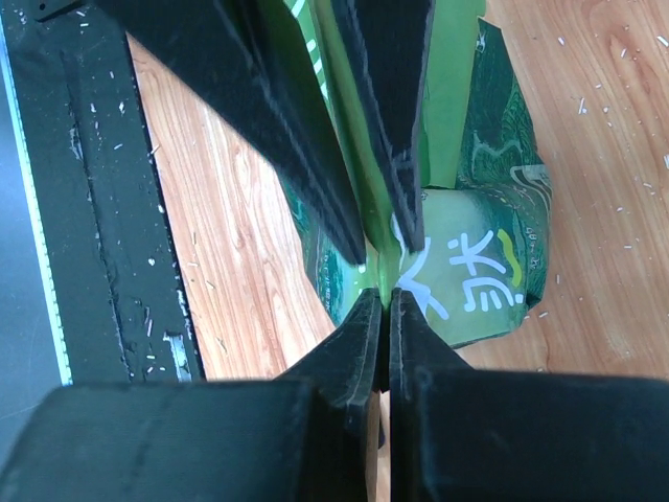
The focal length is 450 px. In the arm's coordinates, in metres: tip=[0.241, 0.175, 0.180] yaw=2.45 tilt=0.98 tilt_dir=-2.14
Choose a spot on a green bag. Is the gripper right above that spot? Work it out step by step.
Green bag: at (473, 277)
Where the gripper would land: (421, 297)
Gap right in the image ≈ 0.034 m
Gap up in the image ≈ 0.009 m
Image right, in the arm's axes = (cos(yaw), sin(yaw)) = (cos(2.45), sin(2.45)) = (-0.770, 0.638)
Image up, in the arm's axes = (-sin(yaw), cos(yaw)) = (-0.638, -0.770)
Move = gap right × image right + gap up × image up = 0.034 × (-0.770, 0.638) + 0.009 × (-0.638, -0.770) = (-0.032, 0.015) m
Goal = tip + move = (0.241, 0.175) + (-0.032, 0.015) = (0.209, 0.190) m
Length of the move = √((-0.032)² + 0.015²) = 0.035 m
Lined up (within 0.02 m)? 0.035 ≥ 0.02, so no
